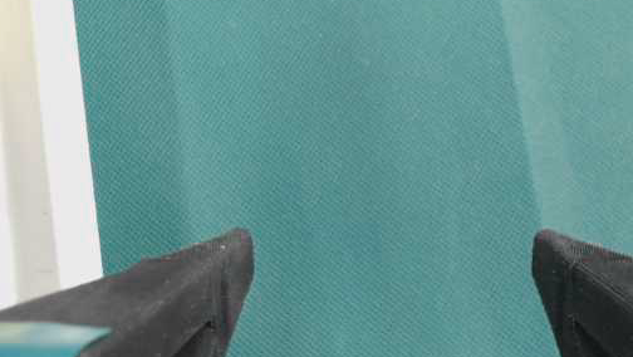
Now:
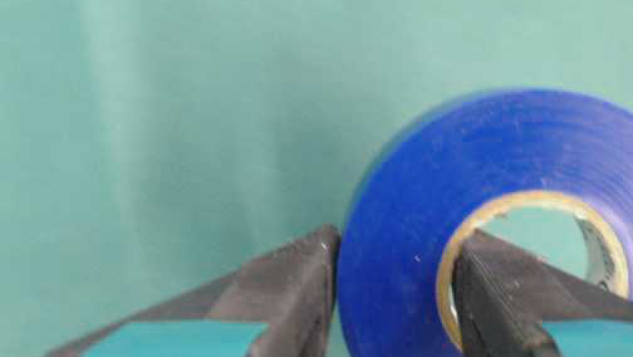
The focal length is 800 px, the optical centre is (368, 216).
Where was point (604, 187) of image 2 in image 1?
out of view
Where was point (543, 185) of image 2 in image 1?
out of view
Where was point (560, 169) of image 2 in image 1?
out of view
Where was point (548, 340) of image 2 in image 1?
on the gripper
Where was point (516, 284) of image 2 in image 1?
on the gripper
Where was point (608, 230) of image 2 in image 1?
out of view
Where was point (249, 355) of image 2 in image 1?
on the gripper
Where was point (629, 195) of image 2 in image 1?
out of view
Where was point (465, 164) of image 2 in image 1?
out of view
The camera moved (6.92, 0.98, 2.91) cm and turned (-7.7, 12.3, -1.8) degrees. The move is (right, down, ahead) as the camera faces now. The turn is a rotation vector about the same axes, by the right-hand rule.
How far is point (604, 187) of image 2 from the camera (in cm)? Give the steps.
In image 1: out of view, so can't triangulate
Depth by eye ≈ 13.8 cm
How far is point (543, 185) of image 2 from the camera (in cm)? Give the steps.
In image 1: out of view, so can't triangulate
Depth by eye ≈ 13.8 cm
